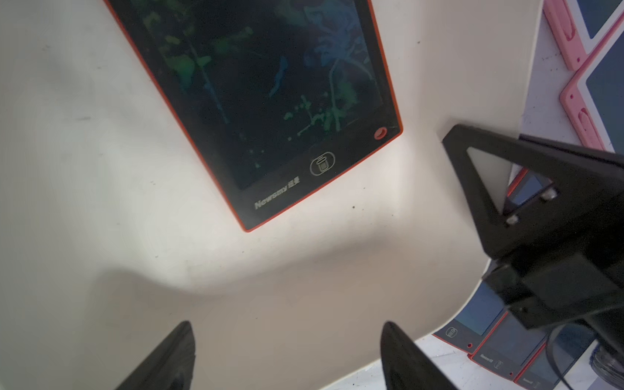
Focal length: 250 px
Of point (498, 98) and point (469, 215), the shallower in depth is point (498, 98).
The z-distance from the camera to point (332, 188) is 202 mm.
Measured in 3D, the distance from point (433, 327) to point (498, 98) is 148 mm.
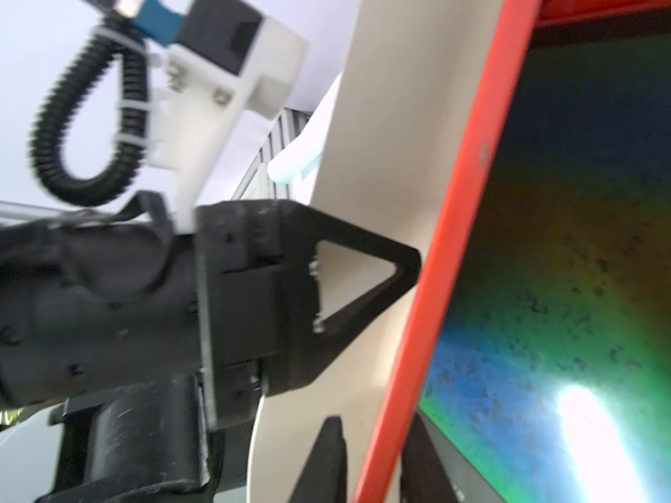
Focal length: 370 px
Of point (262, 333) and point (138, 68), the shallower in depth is point (262, 333).
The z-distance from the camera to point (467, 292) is 185 mm.
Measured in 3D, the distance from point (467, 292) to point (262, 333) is 112 mm.
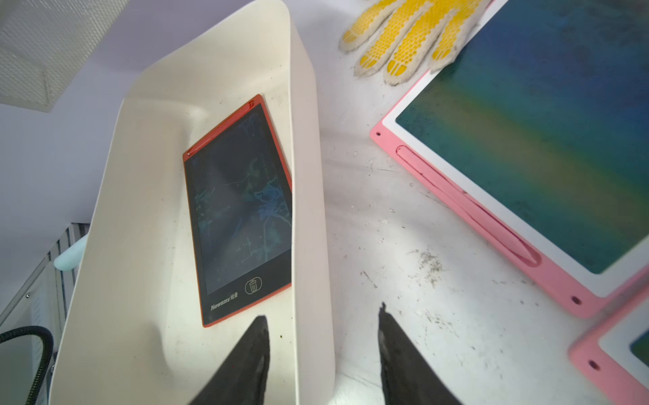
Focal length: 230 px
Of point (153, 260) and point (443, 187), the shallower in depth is point (443, 187).
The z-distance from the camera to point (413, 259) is 182 mm.
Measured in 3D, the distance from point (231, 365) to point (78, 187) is 511 mm.
